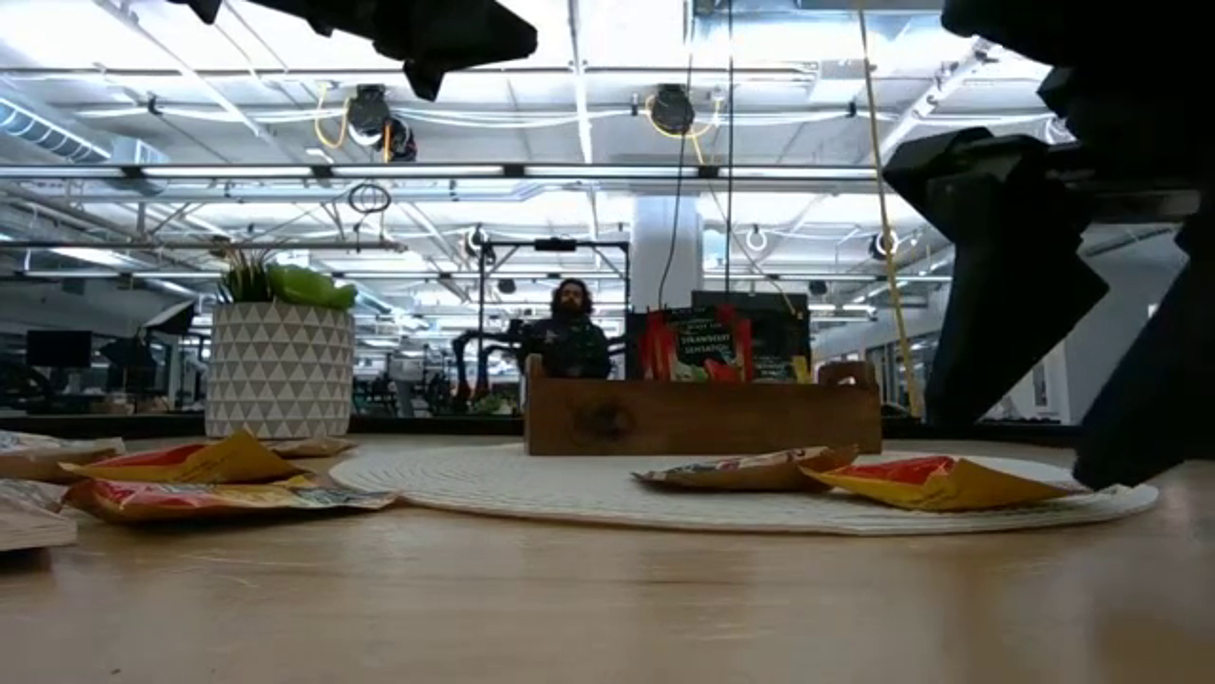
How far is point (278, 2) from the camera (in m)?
0.380
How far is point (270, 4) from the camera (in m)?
0.385
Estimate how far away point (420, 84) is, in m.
0.444
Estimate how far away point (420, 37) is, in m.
0.370
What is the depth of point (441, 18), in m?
0.368
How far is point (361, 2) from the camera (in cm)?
36.5
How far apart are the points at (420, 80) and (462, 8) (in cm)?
8.4
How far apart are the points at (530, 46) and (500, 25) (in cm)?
2.6
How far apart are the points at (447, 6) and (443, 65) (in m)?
0.041
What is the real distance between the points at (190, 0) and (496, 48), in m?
0.181
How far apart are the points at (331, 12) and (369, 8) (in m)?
0.030
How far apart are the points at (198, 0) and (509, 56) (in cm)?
18.7
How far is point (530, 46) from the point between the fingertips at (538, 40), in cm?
0.7
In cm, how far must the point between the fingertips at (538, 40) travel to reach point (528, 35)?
1.1
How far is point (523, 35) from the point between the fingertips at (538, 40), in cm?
1.4
